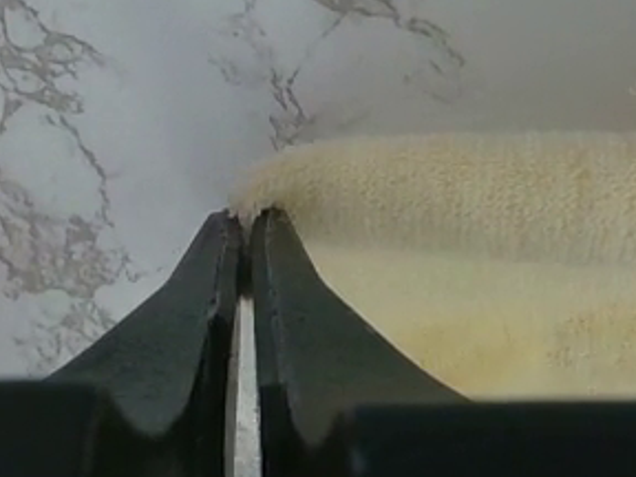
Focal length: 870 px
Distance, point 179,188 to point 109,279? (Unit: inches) approx. 1.2 in
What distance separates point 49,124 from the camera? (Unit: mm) approx. 210 mm
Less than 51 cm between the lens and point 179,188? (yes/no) yes
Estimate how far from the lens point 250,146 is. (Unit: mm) approx. 206 mm
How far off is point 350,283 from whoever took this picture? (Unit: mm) approx. 186 mm
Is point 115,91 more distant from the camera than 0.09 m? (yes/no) yes
